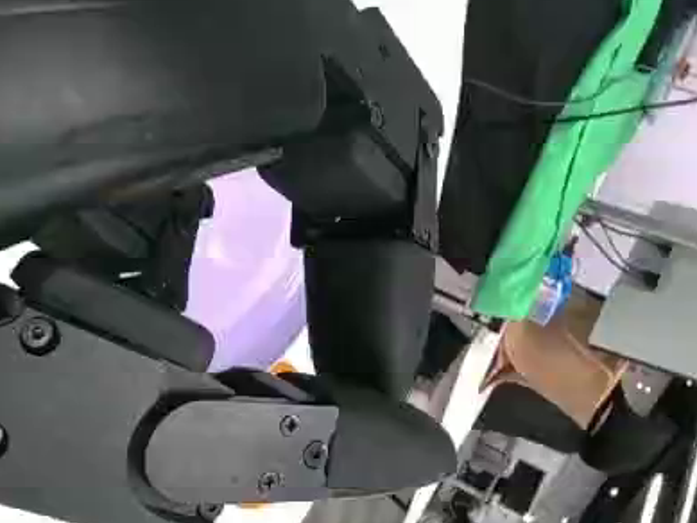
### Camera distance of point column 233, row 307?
Close to 417 mm.

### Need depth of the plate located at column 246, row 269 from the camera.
Estimated at 413 mm.

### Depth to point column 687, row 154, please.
Approximately 2163 mm.

